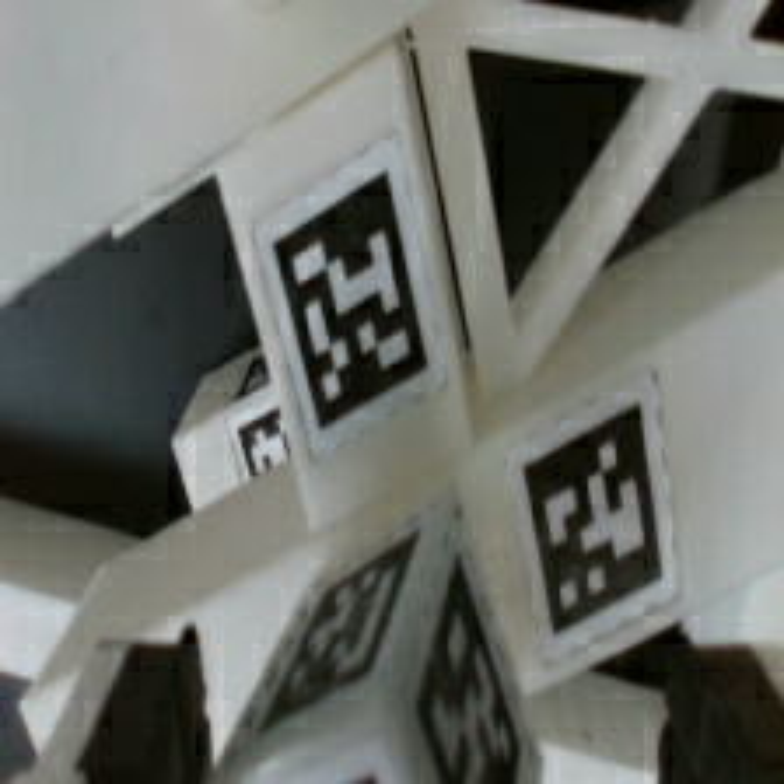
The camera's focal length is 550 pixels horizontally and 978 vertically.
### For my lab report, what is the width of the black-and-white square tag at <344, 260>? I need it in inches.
~1.0 in

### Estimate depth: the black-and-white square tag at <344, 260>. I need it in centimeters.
~9.0 cm

